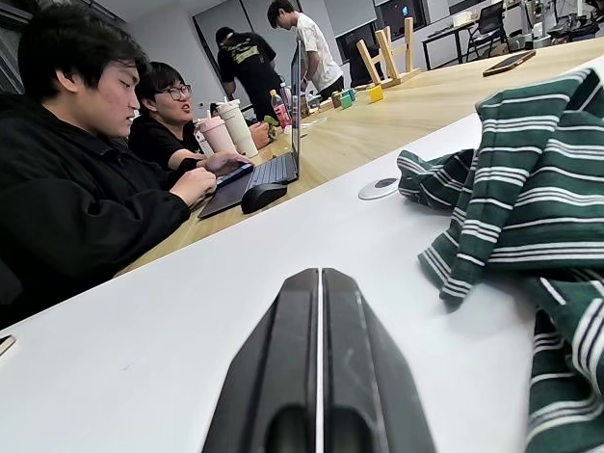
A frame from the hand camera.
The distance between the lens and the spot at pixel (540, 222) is 15.6 cm.
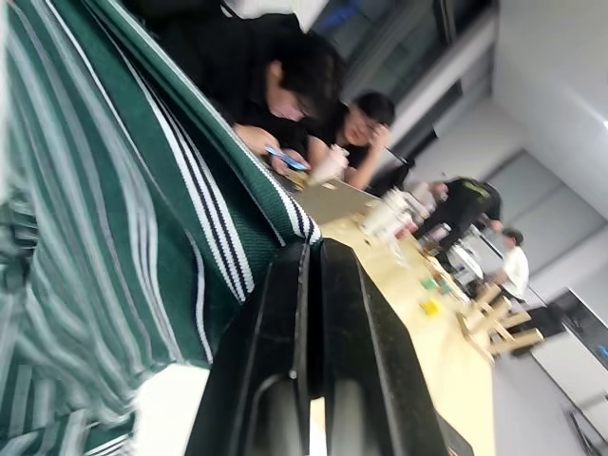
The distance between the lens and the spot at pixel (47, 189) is 13.5 cm.
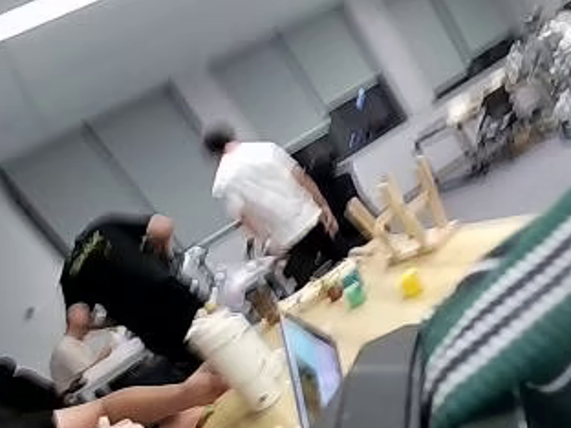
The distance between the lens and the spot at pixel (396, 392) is 7.0 cm.
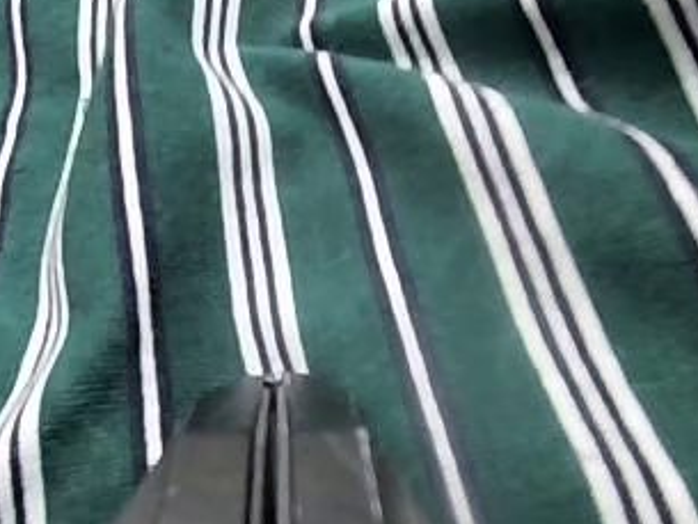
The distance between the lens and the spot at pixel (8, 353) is 11.2 cm.
